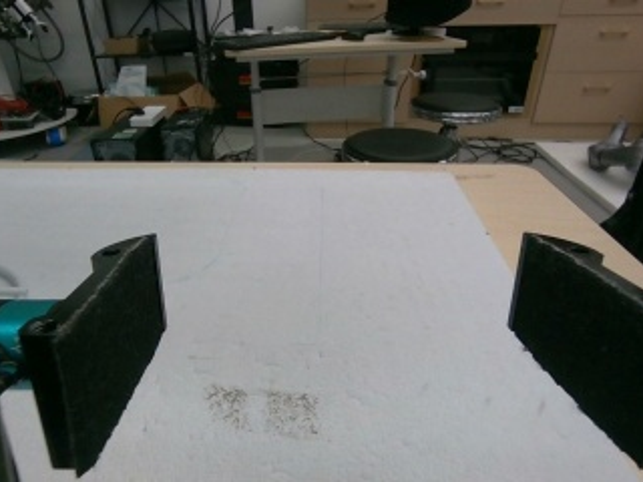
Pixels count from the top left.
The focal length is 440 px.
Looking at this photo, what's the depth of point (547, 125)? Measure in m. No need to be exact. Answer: 2.6
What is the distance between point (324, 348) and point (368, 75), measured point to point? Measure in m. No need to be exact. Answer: 2.5
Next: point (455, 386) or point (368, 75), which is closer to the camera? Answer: point (455, 386)
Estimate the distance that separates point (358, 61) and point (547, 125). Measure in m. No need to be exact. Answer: 1.2
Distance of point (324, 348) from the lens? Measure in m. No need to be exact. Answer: 0.2
